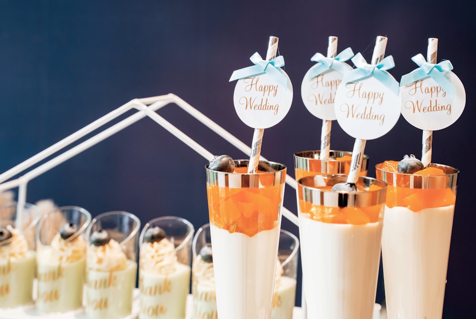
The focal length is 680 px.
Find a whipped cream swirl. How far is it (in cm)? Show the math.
Location: (65, 250)
Edges: (42, 254), (85, 247)
Span in the image = √((85 - 42)² + (254 - 247)²) = 44 px
True span ≈ 3.8 cm
Depth = focal length · true span / span in the image = 680 · 3.8 / 44 = 58.7 cm
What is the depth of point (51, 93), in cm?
79.0
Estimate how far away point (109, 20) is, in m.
0.757
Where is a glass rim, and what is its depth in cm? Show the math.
Location: (341, 196)
Edges: (297, 190), (385, 195)
Span in the image = √((385 - 297)² + (195 - 190)²) = 88 px
True span ≈ 5.0 cm
Depth = focal length · true span / span in the image = 680 · 5.0 / 88 = 38.6 cm
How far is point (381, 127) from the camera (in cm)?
40.4
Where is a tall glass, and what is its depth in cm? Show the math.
Location: (61, 259)
Edges: (56, 311), (66, 207)
Span in the image = √((66 - 56)² + (311 - 207)²) = 104 px
True span ≈ 9.2 cm
Depth = focal length · true span / span in the image = 680 · 9.2 / 104 = 60.2 cm
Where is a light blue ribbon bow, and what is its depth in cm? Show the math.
Location: (263, 69)
Edges: (233, 71), (282, 71)
Span in the image = 282 - 233 = 49 px
True span ≈ 3.1 cm
Depth = focal length · true span / span in the image = 680 · 3.1 / 49 = 43.0 cm
